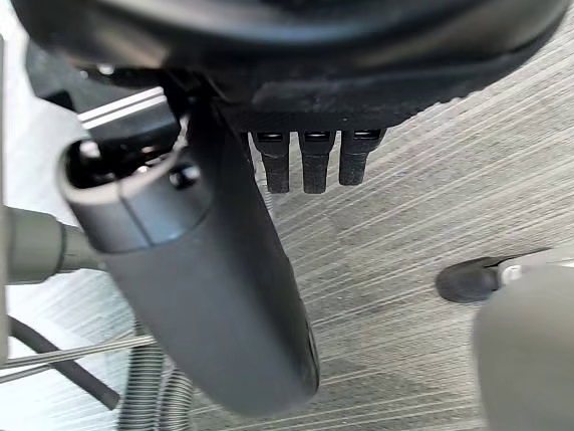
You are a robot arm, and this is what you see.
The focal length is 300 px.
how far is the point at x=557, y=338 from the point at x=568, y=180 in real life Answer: Estimated: 44.7 cm.
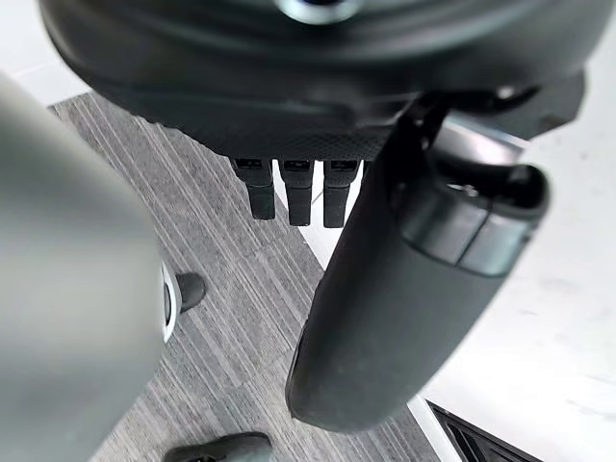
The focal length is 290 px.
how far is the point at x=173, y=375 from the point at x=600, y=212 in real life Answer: Estimated: 62.3 cm.
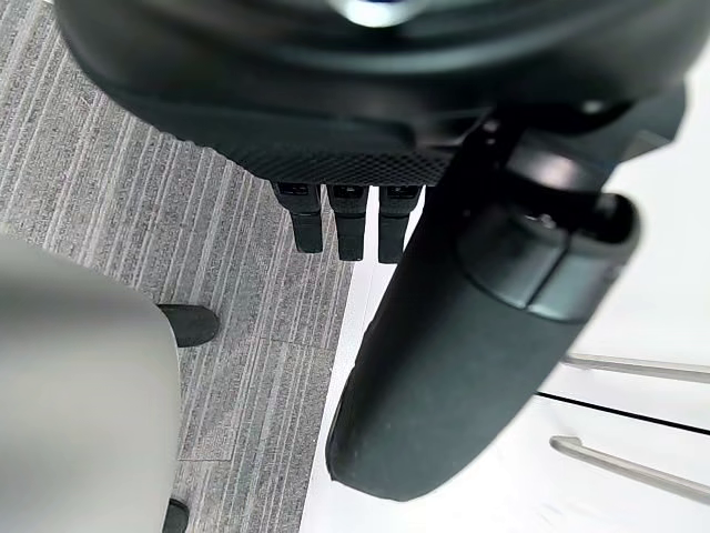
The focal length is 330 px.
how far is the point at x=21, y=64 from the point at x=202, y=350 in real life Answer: Estimated: 52.7 cm.
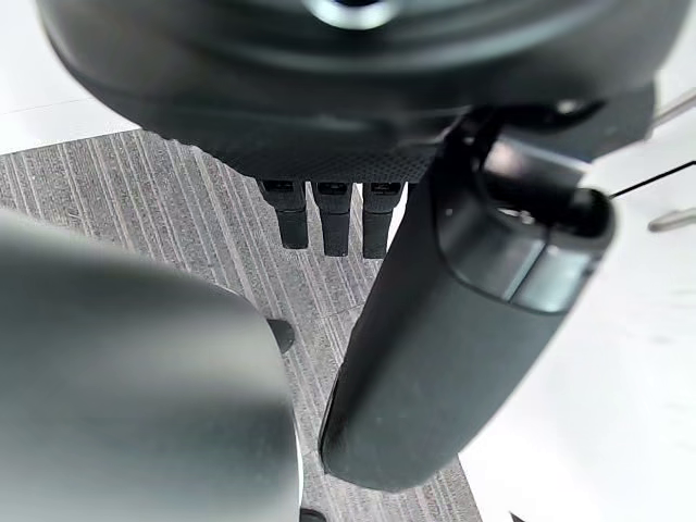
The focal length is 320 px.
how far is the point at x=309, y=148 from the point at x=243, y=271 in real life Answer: Estimated: 58.5 cm.
